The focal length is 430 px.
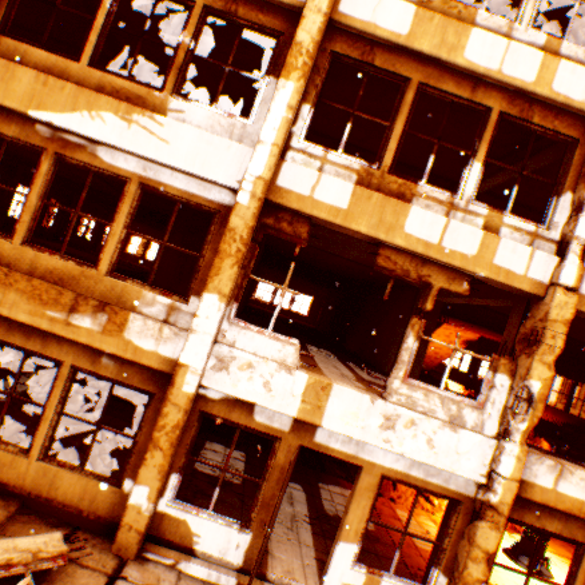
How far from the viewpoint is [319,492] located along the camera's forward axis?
34.1ft

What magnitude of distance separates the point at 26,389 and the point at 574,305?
11213 mm

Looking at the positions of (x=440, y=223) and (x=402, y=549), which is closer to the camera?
(x=440, y=223)

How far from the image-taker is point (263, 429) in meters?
6.67

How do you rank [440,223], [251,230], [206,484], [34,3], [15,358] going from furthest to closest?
[15,358]
[34,3]
[206,484]
[440,223]
[251,230]

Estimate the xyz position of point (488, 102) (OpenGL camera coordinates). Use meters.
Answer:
(3.11, 3.05, -6.95)

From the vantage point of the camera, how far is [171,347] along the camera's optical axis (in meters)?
6.42

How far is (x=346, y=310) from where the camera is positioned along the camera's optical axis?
20.3 m

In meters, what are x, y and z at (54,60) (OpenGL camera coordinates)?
(-3.75, 3.64, -6.37)

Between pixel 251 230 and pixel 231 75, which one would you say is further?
pixel 231 75

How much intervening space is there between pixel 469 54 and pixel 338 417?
19.8ft

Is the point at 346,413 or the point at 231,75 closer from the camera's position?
the point at 346,413

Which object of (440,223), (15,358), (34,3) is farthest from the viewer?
(15,358)

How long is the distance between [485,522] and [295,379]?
3522 mm

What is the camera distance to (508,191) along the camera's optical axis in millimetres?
11509

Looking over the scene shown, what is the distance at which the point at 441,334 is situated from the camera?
23.5 meters

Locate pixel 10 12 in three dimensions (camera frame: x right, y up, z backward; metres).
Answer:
(-4.48, 4.43, -6.37)

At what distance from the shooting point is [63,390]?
643 cm

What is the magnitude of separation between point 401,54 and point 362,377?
6.25 meters

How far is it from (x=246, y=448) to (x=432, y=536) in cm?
483

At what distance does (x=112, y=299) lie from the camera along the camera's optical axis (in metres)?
6.47

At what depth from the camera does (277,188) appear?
21.5 feet

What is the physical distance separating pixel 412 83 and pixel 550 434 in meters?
12.8
